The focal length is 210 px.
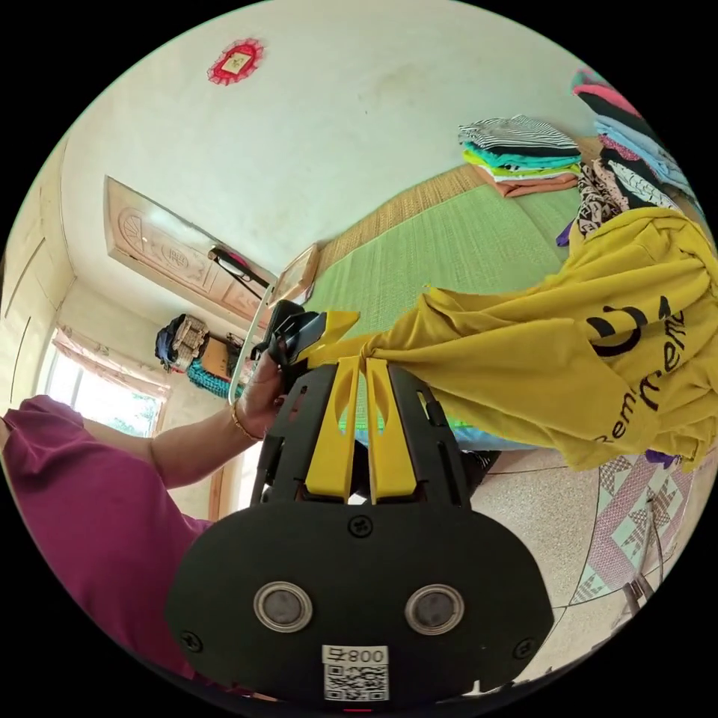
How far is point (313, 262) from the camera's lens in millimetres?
1044

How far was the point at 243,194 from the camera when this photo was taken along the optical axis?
2.661ft

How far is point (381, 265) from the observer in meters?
0.68

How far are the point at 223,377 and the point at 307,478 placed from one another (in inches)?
111.80

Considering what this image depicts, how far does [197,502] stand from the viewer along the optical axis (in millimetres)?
2123

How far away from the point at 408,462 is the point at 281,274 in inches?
58.30

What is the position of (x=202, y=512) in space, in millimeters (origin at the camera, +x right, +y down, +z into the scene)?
(-2429, 2235, 2111)

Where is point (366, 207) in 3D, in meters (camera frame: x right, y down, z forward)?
(0.017, -0.804, 0.897)

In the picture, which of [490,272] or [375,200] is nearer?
[490,272]

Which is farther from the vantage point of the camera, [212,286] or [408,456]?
[212,286]

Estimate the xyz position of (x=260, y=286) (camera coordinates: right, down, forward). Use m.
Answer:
(-0.773, -0.595, 1.412)

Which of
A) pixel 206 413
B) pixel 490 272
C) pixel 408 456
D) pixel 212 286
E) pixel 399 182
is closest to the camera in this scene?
pixel 408 456

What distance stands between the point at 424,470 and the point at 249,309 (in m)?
2.34

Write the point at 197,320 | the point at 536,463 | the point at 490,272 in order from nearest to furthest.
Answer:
the point at 490,272 < the point at 536,463 < the point at 197,320

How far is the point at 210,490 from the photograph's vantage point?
91.59 inches

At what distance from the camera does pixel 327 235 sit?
108.0 centimetres

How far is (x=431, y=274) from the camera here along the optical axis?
1.686 feet

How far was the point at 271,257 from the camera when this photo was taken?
125.7 centimetres

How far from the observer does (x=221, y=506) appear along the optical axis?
228.1 centimetres

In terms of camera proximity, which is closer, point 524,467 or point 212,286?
point 524,467

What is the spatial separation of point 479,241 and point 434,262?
14.0cm

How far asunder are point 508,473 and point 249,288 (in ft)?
6.39

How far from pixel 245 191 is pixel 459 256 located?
1160mm
